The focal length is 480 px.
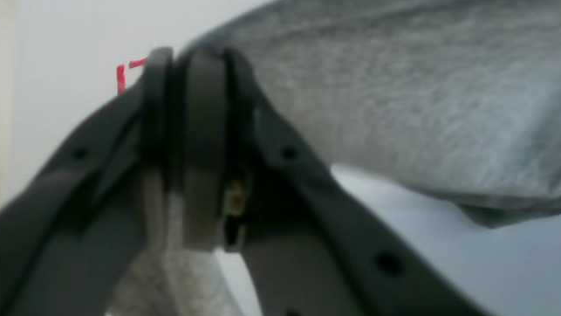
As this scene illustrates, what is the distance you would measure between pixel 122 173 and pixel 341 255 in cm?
4.0

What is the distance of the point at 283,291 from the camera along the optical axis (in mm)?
88

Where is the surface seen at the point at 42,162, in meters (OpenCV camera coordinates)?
(-0.261, 0.007, 0.486)

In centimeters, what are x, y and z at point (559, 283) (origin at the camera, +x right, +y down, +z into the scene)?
(19.2, 8.6, 38.5)

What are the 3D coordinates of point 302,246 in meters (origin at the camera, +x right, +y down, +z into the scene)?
(0.003, 0.014, 0.078)

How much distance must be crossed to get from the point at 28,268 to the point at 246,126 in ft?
0.162

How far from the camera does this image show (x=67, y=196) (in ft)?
0.232

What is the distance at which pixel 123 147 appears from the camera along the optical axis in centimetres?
8.6

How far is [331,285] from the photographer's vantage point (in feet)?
0.228

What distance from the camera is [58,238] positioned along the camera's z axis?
6.5 cm

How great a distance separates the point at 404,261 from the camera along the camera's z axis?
2.71 inches

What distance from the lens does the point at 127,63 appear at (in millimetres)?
503

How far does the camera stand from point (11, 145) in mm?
499

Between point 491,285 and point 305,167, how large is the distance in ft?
1.151

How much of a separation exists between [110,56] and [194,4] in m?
0.113

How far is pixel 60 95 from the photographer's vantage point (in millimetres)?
508

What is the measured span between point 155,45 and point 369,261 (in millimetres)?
480

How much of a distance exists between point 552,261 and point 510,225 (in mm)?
34
